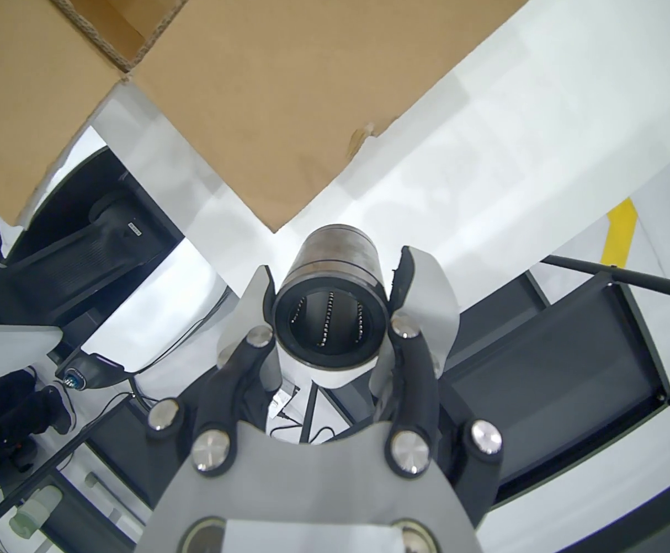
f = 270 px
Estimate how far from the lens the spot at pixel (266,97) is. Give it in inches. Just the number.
5.2
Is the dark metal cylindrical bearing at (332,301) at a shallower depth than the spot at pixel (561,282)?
yep
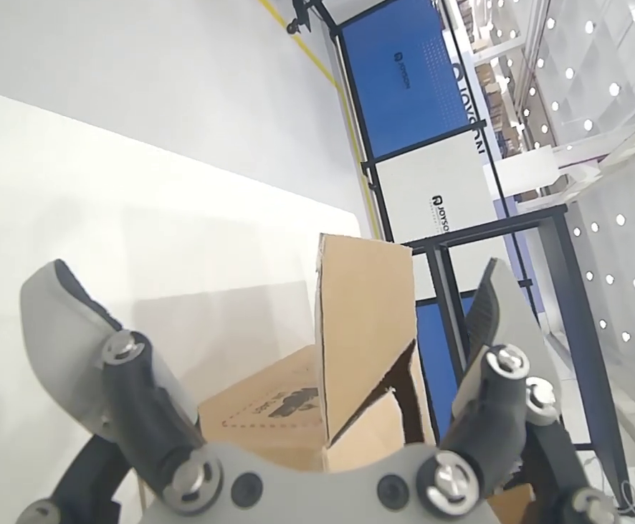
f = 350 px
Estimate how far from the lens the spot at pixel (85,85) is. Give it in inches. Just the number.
37.9
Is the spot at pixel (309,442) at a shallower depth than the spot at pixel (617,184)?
yep
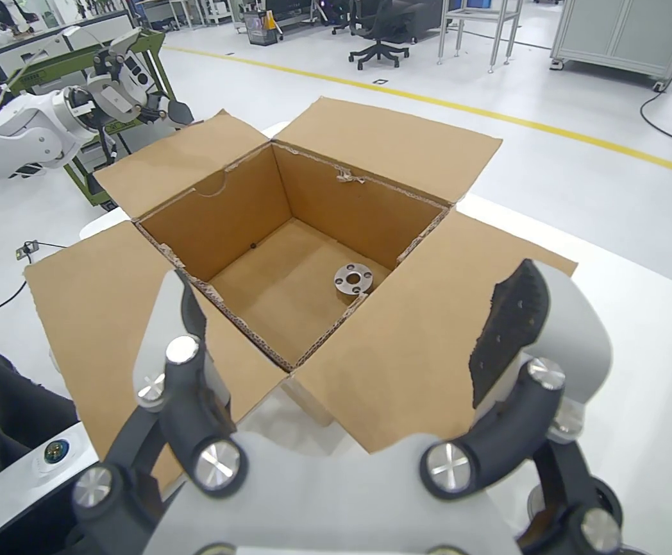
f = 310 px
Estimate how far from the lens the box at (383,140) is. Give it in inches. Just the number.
15.3
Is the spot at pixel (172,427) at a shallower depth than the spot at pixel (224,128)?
yep
